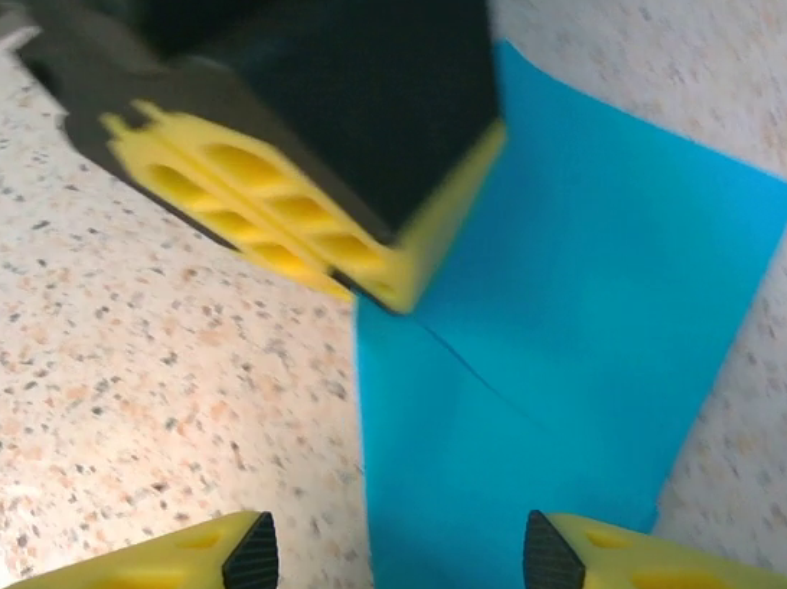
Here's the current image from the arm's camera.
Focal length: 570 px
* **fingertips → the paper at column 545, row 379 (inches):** 2.8
